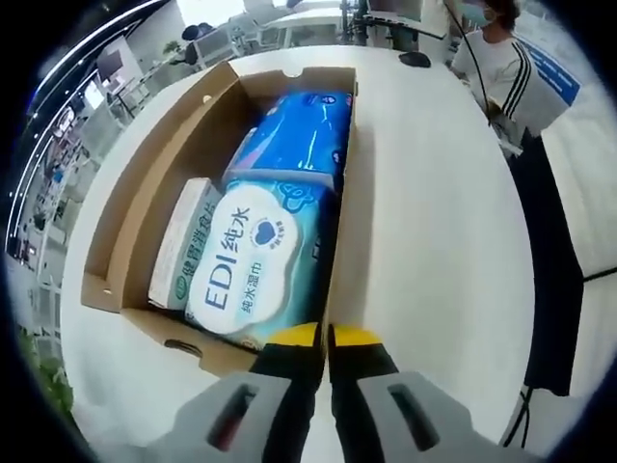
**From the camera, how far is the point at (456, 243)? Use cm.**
18.0 centimetres.

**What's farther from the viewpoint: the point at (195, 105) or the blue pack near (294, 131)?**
The point at (195, 105).

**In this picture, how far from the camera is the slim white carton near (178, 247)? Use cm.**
13.1 centimetres.

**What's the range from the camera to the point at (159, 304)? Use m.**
0.114 metres.

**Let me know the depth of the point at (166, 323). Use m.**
0.105 metres.

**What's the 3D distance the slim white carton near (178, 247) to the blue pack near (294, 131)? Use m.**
0.142 metres.

